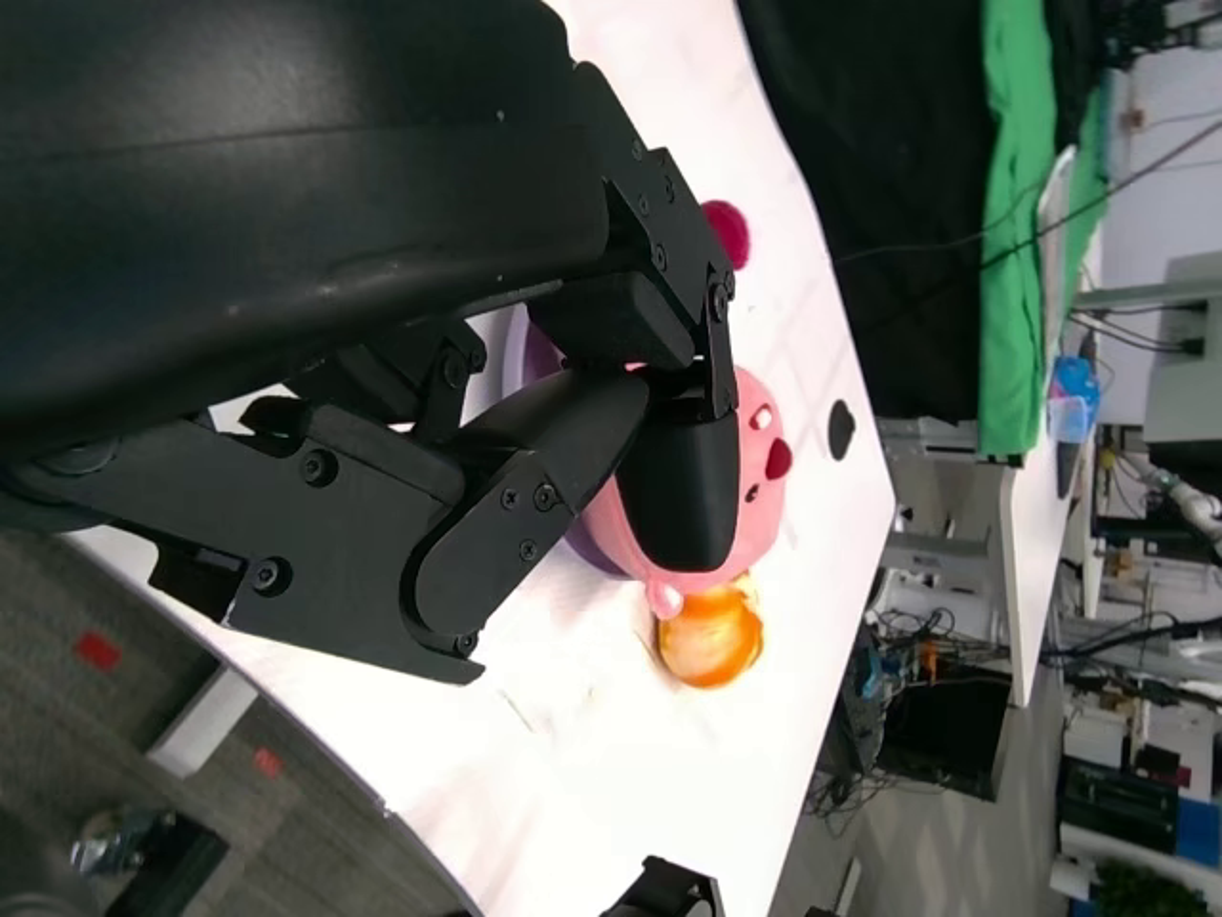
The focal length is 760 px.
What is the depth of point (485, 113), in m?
0.081
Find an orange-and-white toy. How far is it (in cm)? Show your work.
Position in the image: (707, 640)
Opposite edges: (659, 658), (760, 618)
Span in pixels = sqrt((760 - 659)**2 + (658 - 618)**2) = 109 px
Actual span ~ 7.5 cm
Distance from the camera = focal length * actual span / span in pixels = 760 * 7.5 / 109 = 52.3 cm
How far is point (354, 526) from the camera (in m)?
0.089
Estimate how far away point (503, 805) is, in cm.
39.2
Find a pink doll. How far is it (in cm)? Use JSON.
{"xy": [764, 480], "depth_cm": 37.3}
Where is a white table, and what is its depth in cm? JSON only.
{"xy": [575, 747], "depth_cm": 44.0}
